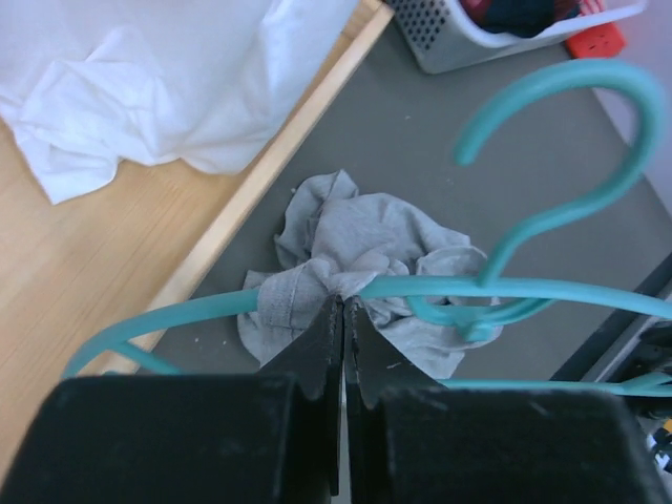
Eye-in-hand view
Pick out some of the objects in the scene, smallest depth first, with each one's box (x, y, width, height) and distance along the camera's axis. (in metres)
wooden tray: [0, 0, 392, 478], 0.293 m
white cloth: [0, 0, 357, 204], 0.299 m
gray cloth: [238, 171, 248, 208], 0.318 m
white plastic basket: [387, 0, 260, 74], 0.417 m
red plastic object: [565, 23, 62, 35], 0.584 m

